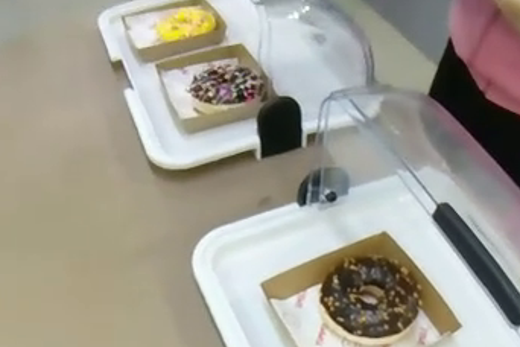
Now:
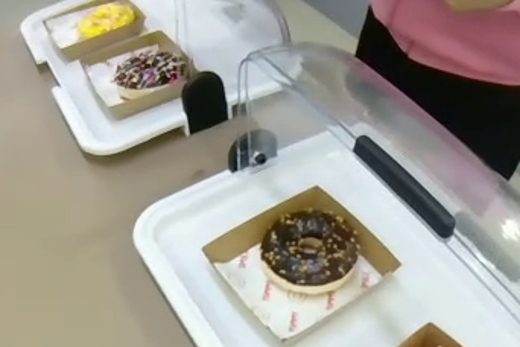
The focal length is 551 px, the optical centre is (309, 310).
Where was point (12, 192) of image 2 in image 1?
[73, 194]
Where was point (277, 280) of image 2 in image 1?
[333, 326]
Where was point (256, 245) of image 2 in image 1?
[315, 286]
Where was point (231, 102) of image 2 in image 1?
[307, 130]
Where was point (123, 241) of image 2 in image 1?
[181, 263]
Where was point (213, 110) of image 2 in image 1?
[287, 136]
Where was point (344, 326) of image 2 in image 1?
out of view
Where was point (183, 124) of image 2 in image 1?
[255, 147]
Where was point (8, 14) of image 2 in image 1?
[87, 1]
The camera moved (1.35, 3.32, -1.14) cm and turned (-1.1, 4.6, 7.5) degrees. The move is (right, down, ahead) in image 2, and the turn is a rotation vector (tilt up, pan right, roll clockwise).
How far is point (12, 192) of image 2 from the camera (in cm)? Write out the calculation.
In image 1: (73, 194)
Lens distortion: too large to triangulate
Depth by eye ≈ 58.6 cm
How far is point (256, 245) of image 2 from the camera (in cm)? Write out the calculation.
In image 1: (315, 286)
Lens distortion: small
Corrected for the turn = (315, 286) rotated by (1.1, -4.6, -7.5) degrees = (267, 278)
Disparity in y = 278 − 245 = 33 px
Pixels from centre = 278 − 310 = -32 px
Depth = (focal length × move down − pixels from centre × move ahead) / disparity = (551 × 3.32 − (-32) × (-1.14)) / 33 = (1829.32 − 36.48) / 33 = 1792.84 / 33 = 54.3 cm
